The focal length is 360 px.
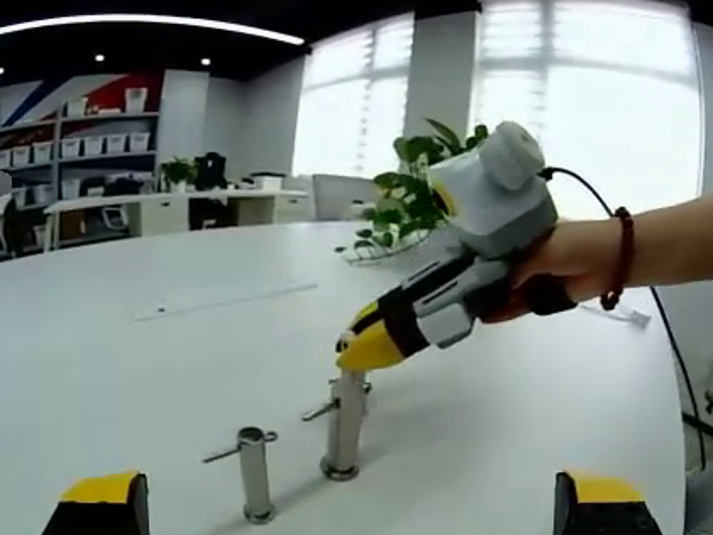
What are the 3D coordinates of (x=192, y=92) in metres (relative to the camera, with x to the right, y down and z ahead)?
(-2.543, -2.903, 4.826)

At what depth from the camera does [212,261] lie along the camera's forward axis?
0.673m

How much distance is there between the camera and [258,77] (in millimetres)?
5335

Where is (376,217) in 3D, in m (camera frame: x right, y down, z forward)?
(0.048, -0.119, 0.849)

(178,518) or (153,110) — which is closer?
(178,518)

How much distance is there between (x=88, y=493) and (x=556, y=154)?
8.958ft

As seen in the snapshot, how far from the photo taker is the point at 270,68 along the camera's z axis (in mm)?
5073

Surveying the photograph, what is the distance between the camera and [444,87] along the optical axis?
2.805 metres

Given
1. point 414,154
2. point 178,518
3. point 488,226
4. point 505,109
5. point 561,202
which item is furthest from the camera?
point 505,109

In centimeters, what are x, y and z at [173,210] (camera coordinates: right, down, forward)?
(-148.9, -51.1, 266.6)

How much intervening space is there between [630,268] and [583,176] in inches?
93.41

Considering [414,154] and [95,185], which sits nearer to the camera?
[414,154]

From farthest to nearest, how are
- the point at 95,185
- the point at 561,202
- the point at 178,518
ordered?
1. the point at 95,185
2. the point at 561,202
3. the point at 178,518

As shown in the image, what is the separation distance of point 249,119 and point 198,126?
2.907 ft

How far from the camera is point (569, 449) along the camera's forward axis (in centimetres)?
23.4

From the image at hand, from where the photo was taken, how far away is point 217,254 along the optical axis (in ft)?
2.411

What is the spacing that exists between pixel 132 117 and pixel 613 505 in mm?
5825

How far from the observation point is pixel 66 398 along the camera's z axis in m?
0.216

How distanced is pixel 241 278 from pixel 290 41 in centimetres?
456.8

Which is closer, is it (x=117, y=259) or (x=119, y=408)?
(x=119, y=408)

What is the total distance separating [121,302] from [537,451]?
20.89 inches

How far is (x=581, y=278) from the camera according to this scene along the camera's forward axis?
0.699ft

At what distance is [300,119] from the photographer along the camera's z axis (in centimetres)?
462.2
